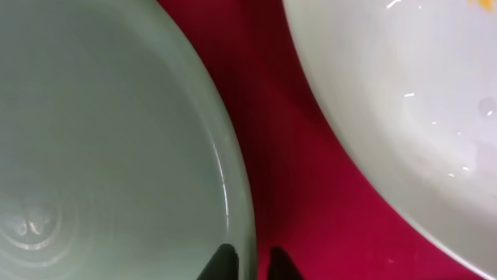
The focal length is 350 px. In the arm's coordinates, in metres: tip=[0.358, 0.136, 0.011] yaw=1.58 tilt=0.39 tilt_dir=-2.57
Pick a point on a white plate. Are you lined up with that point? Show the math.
White plate: at (451, 83)
Going straight down, the gripper lands at: (258, 242)
Error right in the image ≈ 0.051 m
Error up in the image ≈ 0.049 m
Image right, in the arm's axes = (cos(yaw), sin(yaw)) = (cos(1.58), sin(1.58)) = (-0.009, 1.000)
Image up, in the arm's axes = (-sin(yaw), cos(yaw)) = (-1.000, -0.009)
Move = error right × image right + error up × image up = 0.051 × (-0.009, 1.000) + 0.049 × (-1.000, -0.009) = (-0.049, 0.051) m
Goal = tip + move = (0.358, 0.136) + (-0.049, 0.051) = (0.309, 0.187) m
Length of the move = √((-0.049)² + 0.051²) = 0.071 m
Lined up (within 0.02 m)? 0.071 ≥ 0.02, so no
